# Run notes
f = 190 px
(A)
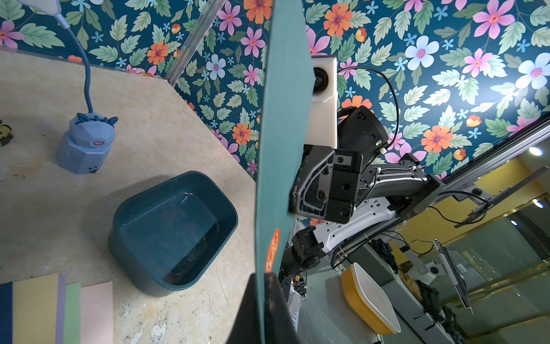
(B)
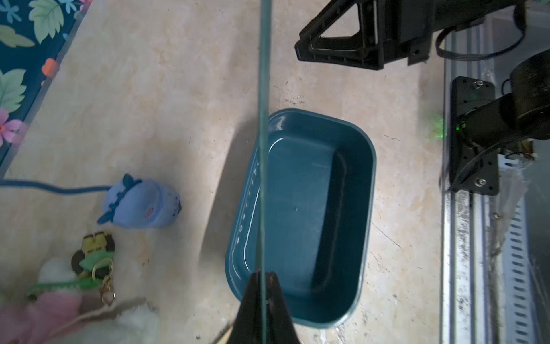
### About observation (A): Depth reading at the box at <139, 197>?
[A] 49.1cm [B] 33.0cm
[B]

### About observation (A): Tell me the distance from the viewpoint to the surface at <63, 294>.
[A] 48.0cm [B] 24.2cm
[B]

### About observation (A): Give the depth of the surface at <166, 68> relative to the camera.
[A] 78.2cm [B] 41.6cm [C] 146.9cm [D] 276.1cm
[A]

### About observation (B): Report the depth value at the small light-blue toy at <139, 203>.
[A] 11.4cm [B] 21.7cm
[B]

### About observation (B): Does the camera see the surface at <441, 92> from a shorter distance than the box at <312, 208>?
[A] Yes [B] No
[B]

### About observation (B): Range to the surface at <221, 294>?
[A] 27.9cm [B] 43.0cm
[A]

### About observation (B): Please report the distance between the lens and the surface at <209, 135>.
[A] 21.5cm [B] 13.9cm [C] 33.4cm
[C]

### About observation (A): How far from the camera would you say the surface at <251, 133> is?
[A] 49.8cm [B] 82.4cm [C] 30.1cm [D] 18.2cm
[B]

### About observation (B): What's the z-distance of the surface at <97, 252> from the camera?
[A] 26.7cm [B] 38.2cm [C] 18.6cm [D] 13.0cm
[A]

